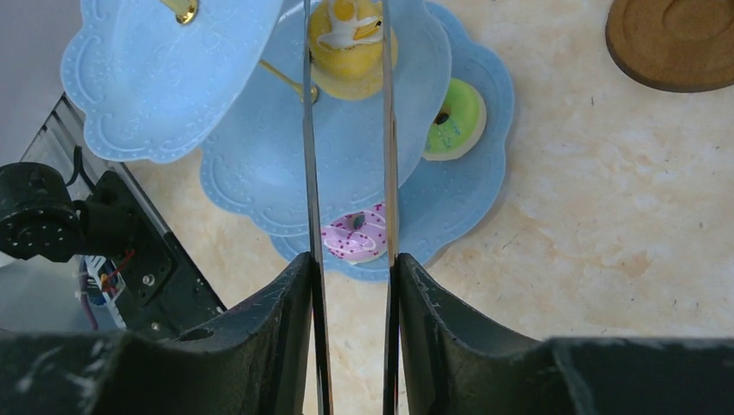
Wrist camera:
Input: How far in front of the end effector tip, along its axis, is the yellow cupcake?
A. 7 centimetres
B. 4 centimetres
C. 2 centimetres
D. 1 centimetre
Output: A
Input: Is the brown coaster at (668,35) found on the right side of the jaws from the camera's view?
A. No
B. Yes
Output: B
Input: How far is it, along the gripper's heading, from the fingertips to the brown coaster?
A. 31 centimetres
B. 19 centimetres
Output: B
